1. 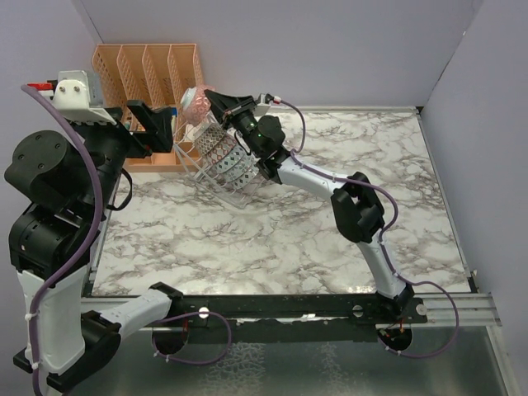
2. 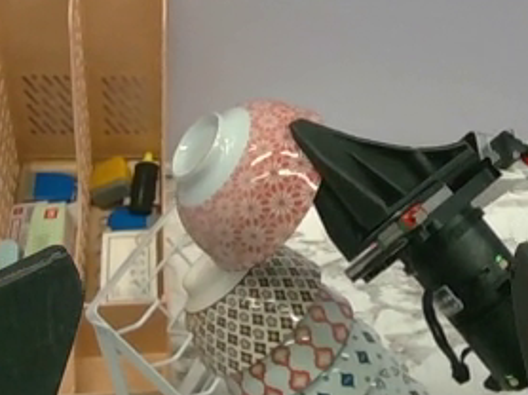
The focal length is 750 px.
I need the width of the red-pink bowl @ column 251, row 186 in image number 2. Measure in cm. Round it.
approximately 9 cm
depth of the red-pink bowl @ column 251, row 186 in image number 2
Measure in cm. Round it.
approximately 43 cm
